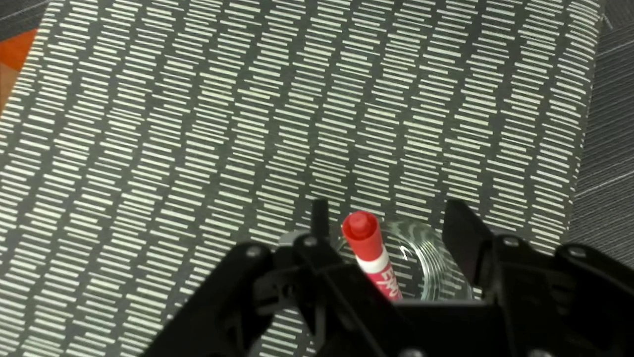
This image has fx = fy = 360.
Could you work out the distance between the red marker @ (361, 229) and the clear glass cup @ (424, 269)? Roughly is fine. About 5 inches
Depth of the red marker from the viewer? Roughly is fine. About 7 inches
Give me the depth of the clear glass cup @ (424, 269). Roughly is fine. About 11 inches
